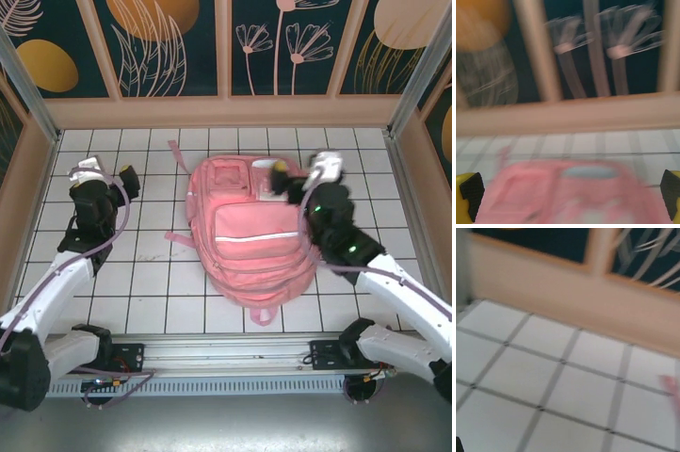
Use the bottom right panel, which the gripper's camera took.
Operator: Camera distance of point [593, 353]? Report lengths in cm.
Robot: Somewhere near 48.4 centimetres.
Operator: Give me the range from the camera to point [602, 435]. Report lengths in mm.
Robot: Depth: 361 millimetres.
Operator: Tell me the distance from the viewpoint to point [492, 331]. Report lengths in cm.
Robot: The depth is 49.4 centimetres.
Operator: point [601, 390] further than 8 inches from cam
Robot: yes
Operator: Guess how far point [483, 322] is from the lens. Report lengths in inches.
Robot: Close to 20.0 inches.
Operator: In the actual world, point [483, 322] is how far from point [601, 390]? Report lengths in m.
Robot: Best guess: 0.244 metres.
